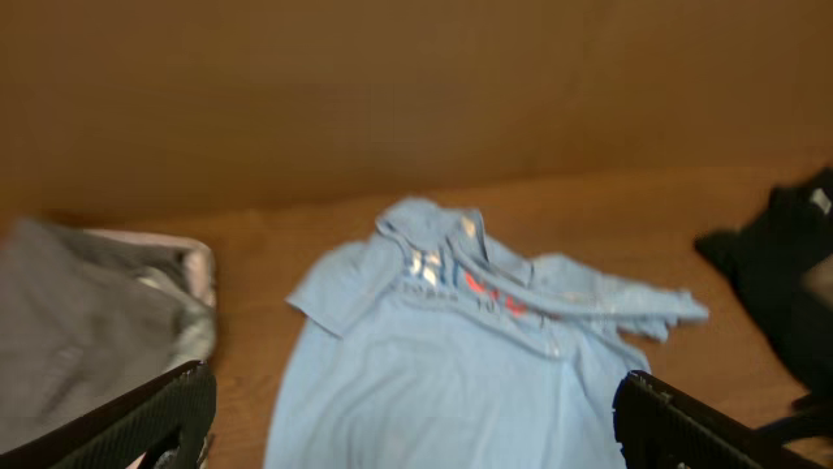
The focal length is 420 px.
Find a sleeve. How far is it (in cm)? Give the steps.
Position in the image: (352, 275)
Edges: (315, 320), (382, 237)
Span in the image = √((382 − 315)² + (320 − 237)²) = 107 px
Real span ≈ 14.8 cm
Depth = focal length × real span ÷ span in the image = 420 × 14.8 ÷ 107 = 58.1 cm
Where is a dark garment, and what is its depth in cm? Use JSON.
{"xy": [764, 255], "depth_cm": 62.8}
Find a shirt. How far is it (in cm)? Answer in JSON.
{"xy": [461, 362], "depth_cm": 55.0}
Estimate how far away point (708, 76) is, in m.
0.54
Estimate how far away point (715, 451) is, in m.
0.07
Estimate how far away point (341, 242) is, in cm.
62.7
